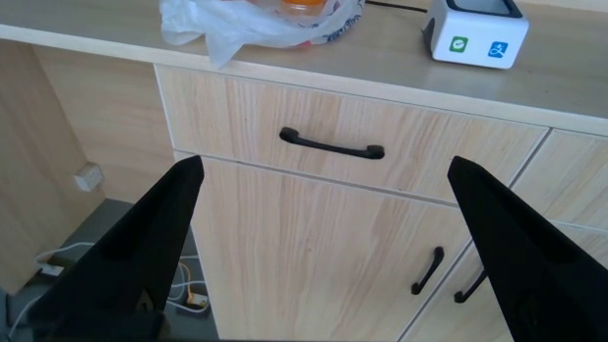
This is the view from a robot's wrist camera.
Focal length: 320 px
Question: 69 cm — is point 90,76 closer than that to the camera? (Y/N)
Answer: N

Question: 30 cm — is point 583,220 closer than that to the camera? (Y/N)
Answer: N

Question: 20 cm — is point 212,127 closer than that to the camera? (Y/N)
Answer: N

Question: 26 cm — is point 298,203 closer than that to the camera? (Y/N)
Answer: N

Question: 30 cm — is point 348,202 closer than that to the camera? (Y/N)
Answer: N

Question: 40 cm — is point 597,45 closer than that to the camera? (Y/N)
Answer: N

